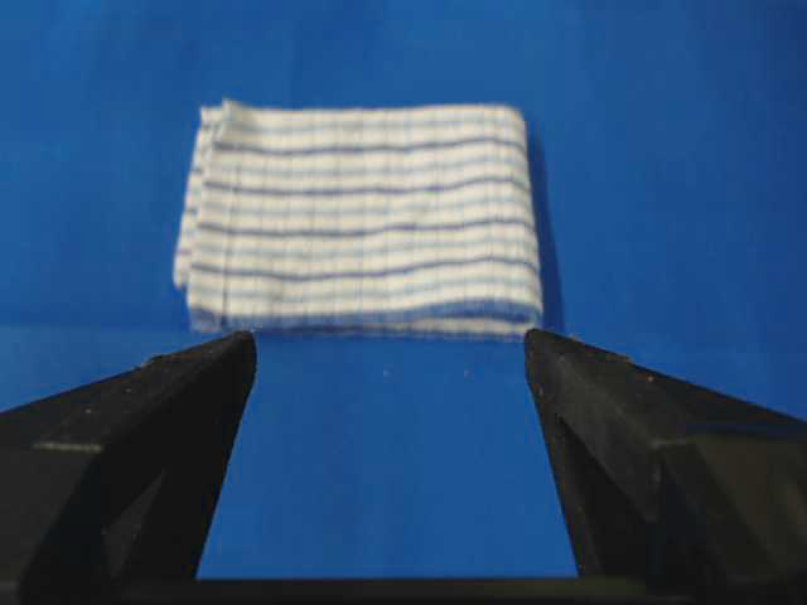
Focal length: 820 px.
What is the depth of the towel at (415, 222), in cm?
42.3
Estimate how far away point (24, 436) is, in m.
0.091
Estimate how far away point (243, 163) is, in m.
0.425
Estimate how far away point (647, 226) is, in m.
0.435
